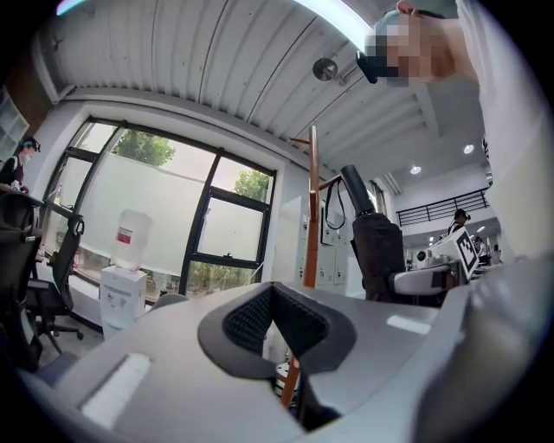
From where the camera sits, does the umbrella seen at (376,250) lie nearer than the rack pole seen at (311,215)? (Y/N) Y
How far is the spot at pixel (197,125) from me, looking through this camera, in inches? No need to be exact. Approx. 53 in
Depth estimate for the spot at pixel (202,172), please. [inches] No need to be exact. Approx. 64 in
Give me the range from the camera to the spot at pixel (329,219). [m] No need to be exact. Approx. 1.53 m
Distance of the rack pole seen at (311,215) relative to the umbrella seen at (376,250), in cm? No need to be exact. Approx. 22 cm
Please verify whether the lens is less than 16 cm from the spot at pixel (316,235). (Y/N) N
